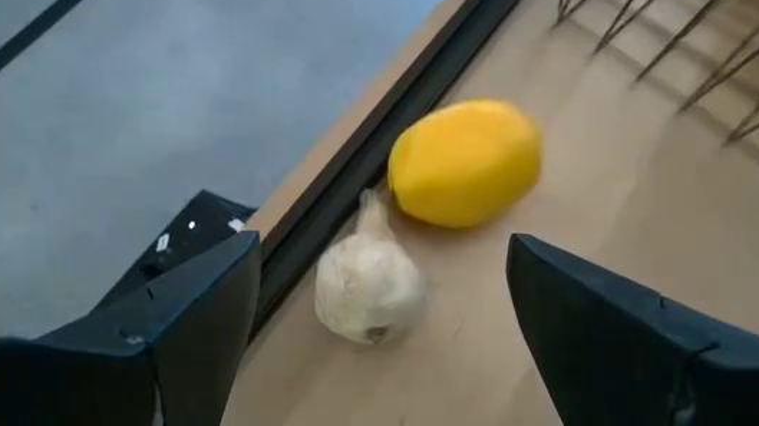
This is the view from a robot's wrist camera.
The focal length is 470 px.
the lemon located at (465,164) lateral displacement from the jaws (centimetres):
4.2 right
wrist image vertical delta from the gripper axis to the white garlic bulb located at (368,286) (centimetres):
3.9 down
fingertip plane to the lemon located at (465,164) (centimetres):
7.6
